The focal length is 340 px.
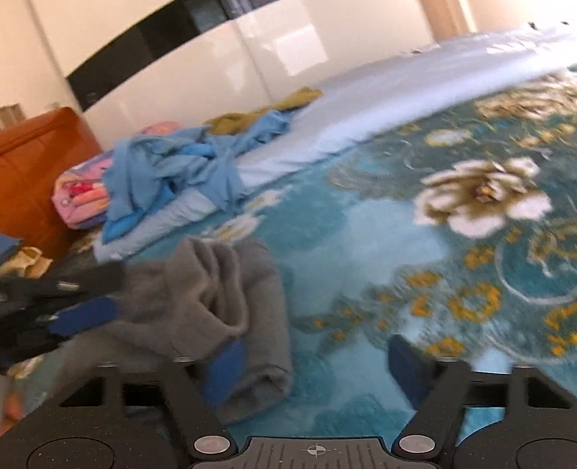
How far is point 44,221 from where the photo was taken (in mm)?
1106

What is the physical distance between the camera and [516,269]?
218mm

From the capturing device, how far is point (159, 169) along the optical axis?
2.002 feet

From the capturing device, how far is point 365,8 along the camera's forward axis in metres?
1.635

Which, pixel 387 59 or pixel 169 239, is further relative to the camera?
pixel 387 59

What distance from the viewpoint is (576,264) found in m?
0.188

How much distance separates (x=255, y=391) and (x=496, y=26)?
11.456 feet

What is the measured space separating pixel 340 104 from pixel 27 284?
0.731 metres

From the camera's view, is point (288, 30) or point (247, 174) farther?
point (288, 30)

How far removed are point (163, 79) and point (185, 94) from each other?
0.547 ft

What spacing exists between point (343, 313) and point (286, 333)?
49mm

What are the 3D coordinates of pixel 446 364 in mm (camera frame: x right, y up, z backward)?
(44, -36, -84)

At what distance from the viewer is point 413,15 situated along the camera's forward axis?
5.388 ft

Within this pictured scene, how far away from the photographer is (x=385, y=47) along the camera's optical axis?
1.746 meters

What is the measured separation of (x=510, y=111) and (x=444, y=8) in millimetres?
3291

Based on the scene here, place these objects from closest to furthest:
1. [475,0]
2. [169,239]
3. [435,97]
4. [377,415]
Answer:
[377,415]
[435,97]
[169,239]
[475,0]

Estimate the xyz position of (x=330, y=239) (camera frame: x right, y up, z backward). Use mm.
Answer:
(46, -5, -380)

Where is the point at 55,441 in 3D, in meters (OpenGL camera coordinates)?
(-0.047, -0.039, -0.047)

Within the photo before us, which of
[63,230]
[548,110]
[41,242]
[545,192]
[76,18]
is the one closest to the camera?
[545,192]

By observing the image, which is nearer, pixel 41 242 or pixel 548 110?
pixel 548 110

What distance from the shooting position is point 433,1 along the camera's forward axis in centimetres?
267.4

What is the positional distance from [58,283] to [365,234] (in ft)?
0.944

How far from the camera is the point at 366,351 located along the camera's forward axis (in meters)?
0.228
